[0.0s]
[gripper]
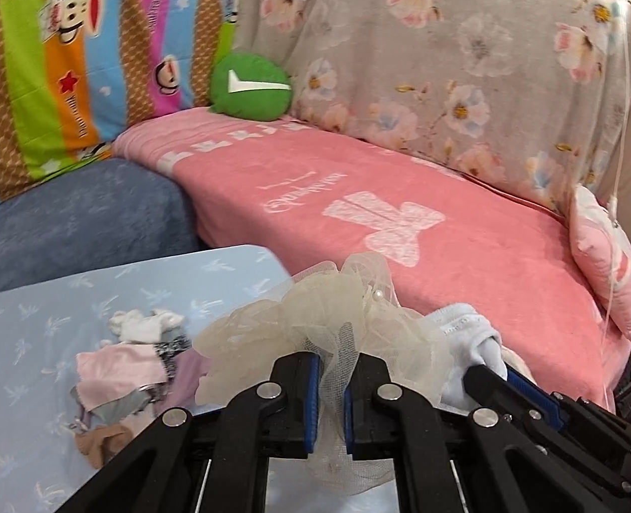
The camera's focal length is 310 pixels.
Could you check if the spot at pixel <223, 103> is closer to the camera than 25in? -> No.
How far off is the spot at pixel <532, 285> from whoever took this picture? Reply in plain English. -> It's 20.7in away.
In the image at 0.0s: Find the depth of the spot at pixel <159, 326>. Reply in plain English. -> About 13.3in from the camera.
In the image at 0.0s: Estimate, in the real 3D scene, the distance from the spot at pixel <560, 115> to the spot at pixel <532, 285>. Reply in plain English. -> It's about 23.8in.
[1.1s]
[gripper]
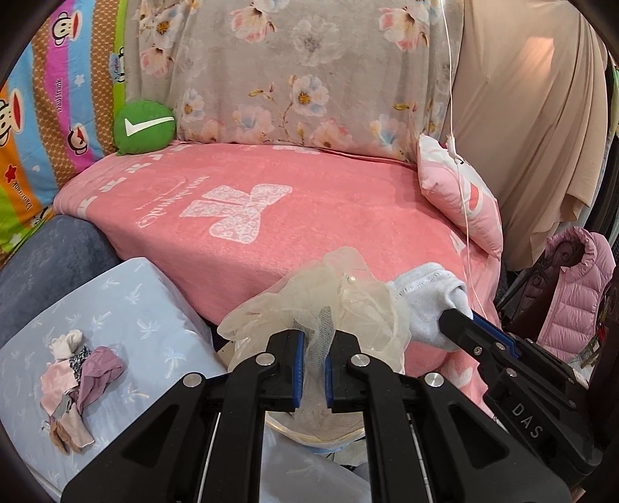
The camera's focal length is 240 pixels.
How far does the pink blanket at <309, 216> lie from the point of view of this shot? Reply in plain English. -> It's roughly 21.4in from the lens.
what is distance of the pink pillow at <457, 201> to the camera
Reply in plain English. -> Depth: 21.6in.
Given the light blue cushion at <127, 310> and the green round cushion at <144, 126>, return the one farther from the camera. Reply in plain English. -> The green round cushion, I'd say.
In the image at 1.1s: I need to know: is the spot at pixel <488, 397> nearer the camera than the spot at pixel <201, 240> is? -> Yes.
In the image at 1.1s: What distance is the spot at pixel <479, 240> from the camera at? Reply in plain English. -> I'd estimate 24.0in.
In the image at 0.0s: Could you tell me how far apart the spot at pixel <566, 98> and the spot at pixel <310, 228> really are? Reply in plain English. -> I'd say 35.1in.
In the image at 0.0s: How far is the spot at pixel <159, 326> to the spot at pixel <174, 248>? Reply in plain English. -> About 19.8in apart.
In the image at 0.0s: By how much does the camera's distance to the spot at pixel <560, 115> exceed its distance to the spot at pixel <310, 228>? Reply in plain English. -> About 3.5in further away.
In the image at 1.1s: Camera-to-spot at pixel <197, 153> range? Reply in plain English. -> Depth: 32.9in.
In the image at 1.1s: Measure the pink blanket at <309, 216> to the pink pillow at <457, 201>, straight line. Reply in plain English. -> About 15.7in.
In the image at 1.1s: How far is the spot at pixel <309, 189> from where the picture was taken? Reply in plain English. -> The depth is 25.3in.
